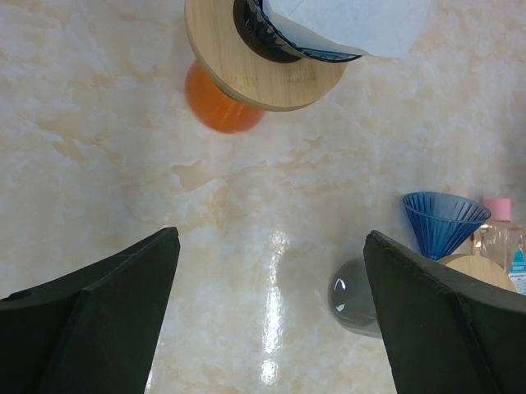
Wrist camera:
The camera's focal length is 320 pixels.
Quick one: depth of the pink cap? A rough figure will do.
It's 0.43 m away.

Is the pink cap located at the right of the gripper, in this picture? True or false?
true

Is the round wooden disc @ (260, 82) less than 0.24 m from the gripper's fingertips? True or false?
true

